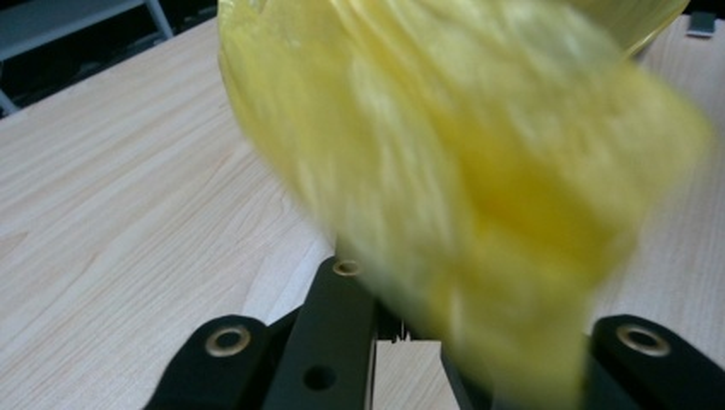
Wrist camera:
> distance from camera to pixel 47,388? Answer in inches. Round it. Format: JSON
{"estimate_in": 7}
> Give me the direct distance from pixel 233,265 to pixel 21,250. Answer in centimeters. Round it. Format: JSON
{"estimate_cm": 15}
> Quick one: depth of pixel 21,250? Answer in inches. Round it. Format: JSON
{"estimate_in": 10}
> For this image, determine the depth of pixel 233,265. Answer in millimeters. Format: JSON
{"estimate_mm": 222}
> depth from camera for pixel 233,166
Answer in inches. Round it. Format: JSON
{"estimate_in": 11}
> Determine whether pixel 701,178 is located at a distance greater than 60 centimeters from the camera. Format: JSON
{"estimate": false}
